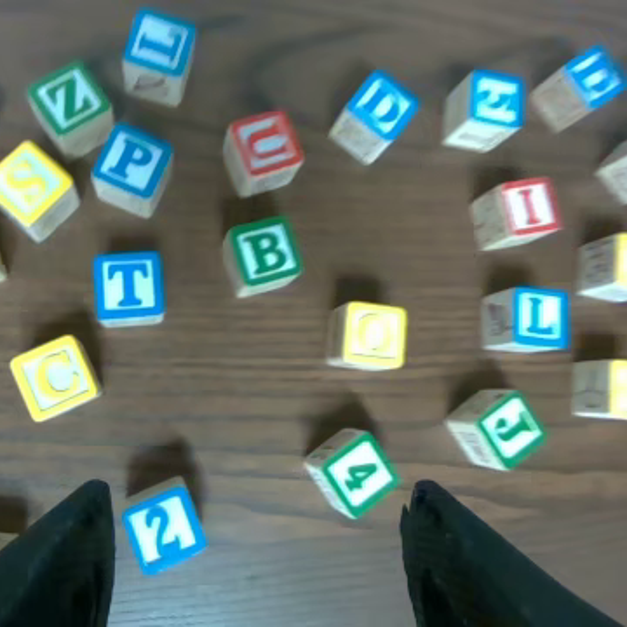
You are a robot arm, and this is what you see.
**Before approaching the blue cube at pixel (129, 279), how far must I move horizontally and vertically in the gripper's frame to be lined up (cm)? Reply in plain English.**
The alignment correction needed for the blue cube at pixel (129, 279) in gripper coordinates is 5.7 centimeters to the left and 2.7 centimeters down.

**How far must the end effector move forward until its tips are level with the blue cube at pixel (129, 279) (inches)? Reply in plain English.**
Along the tool axis, the blue cube at pixel (129, 279) sits beyond the tool tip by 6.6 inches.

